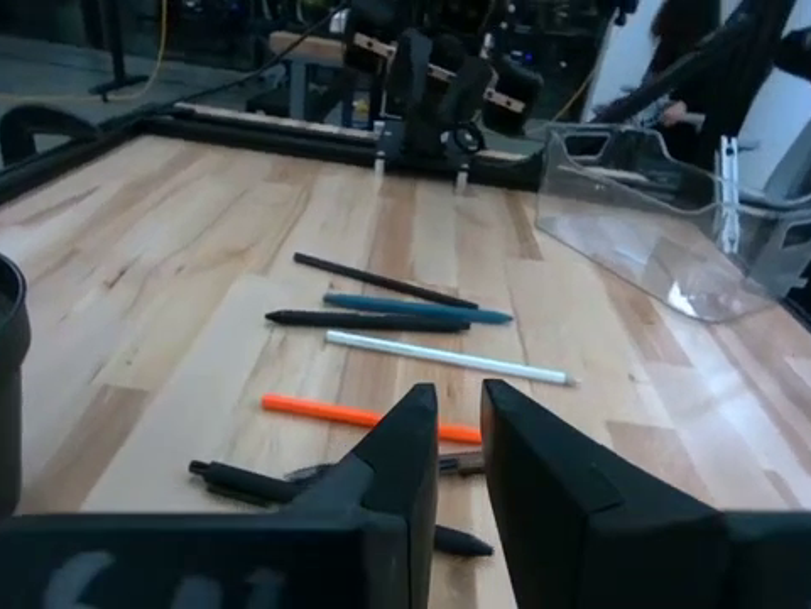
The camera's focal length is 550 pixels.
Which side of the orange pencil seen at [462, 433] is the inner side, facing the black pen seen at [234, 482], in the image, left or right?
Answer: Left.
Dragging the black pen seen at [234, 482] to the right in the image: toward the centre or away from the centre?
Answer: Toward the centre.
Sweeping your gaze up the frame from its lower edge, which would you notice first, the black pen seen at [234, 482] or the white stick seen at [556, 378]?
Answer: The black pen.
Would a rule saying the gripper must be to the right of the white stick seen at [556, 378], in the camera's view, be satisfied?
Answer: No.
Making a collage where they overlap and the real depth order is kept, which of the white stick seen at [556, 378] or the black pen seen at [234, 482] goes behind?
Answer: The white stick.
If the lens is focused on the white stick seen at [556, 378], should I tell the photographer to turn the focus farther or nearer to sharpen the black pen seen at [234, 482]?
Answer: Nearer.
